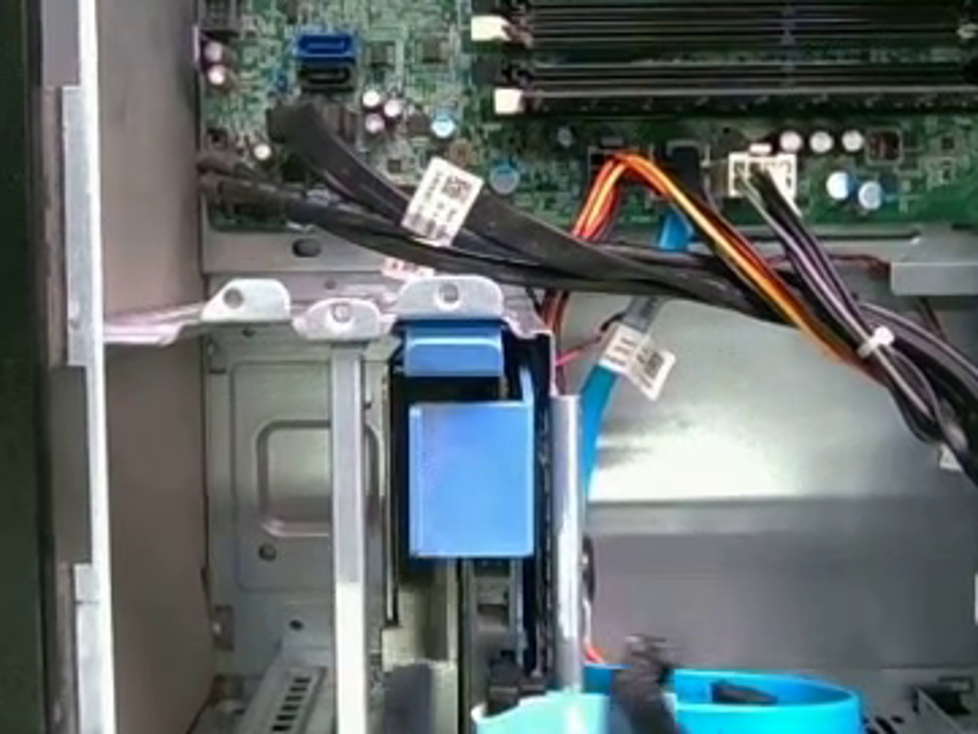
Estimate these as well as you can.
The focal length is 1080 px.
will need to grip the blue block located at (x=472, y=453), how wide is it
Use cm. A rough figure will do.
roughly 2 cm

